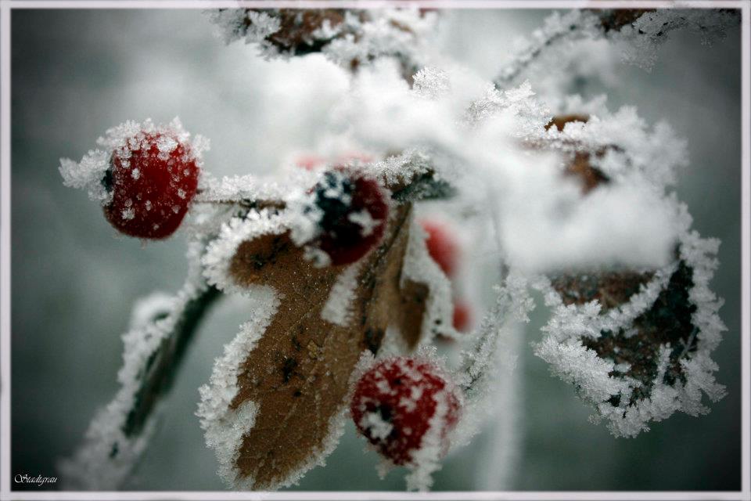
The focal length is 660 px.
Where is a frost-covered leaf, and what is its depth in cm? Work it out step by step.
Position in the image: (302, 349)
Edges: (227, 478), (398, 206)
Span in pixels = sqrt((398 - 227)^2 + (478 - 206)^2) = 321 px
Actual span ≈ 3.2 cm
Depth = focal length * actual span / span in pixels = 660 * 3.2 / 321 = 6.6 cm
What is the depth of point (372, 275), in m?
0.069
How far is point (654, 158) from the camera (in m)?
0.078
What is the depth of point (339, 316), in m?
0.067
